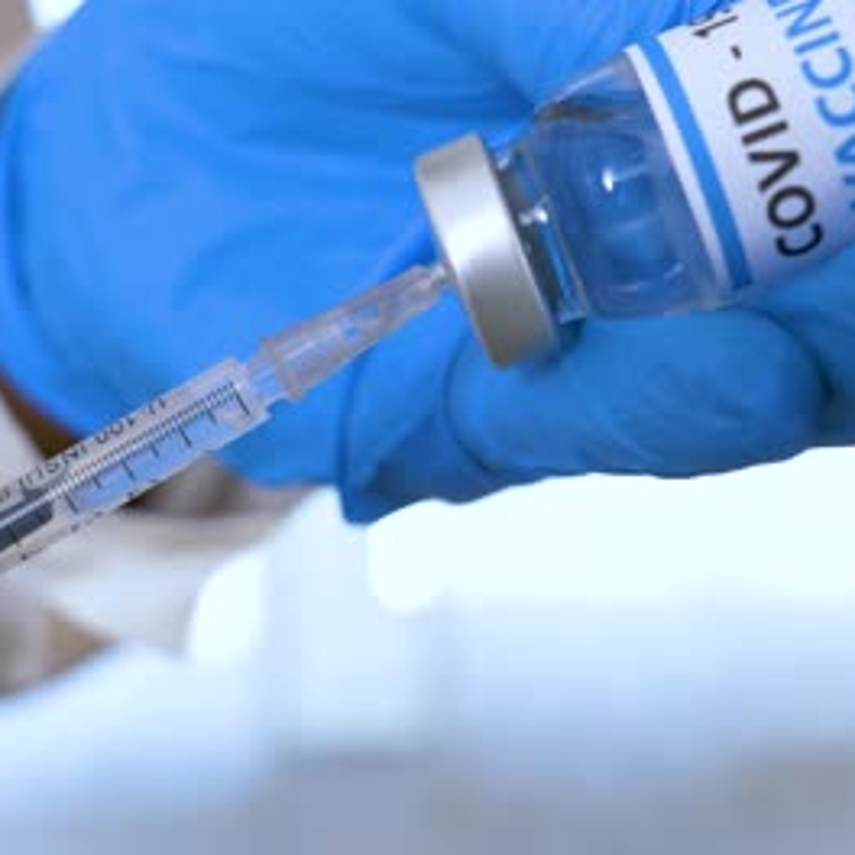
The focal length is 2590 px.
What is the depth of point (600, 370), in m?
0.236
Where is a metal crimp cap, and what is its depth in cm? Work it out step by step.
Position in the image: (484, 250)
Opposite edges: (442, 147), (529, 357)
Span in the image = sqrt((529 - 442)^2 + (357 - 147)^2) = 227 px
True span ≈ 1.9 cm
Depth = focal length * true span / span in the image = 2590 * 1.9 / 227 = 21.7 cm
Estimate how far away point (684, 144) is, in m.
0.212
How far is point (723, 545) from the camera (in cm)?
42.6
